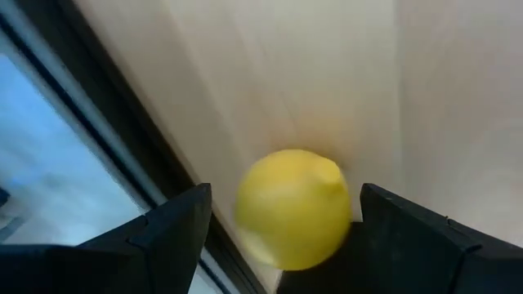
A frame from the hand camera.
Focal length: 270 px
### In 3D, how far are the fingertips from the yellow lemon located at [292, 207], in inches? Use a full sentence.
The straight-line distance between the gripper tips and the yellow lemon located at [292, 207] is 0.6 in.

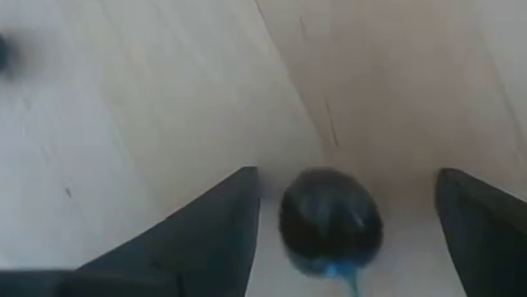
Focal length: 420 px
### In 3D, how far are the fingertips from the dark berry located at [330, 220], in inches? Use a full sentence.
The straight-line distance between the gripper tips and the dark berry located at [330, 220] is 0.5 in.

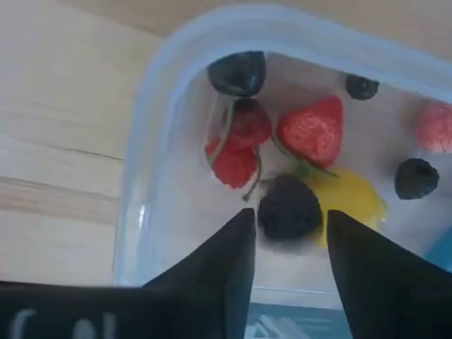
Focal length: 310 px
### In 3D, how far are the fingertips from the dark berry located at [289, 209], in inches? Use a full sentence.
The straight-line distance between the gripper tips and the dark berry located at [289, 209] is 0.3 in.

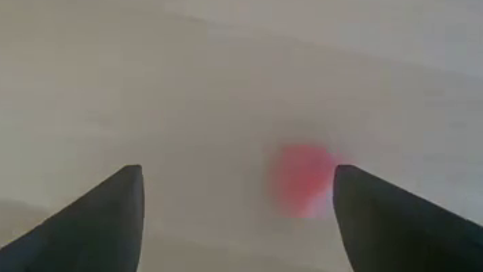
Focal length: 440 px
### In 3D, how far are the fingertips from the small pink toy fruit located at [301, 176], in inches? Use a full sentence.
The straight-line distance between the gripper tips and the small pink toy fruit located at [301, 176] is 3.4 in.

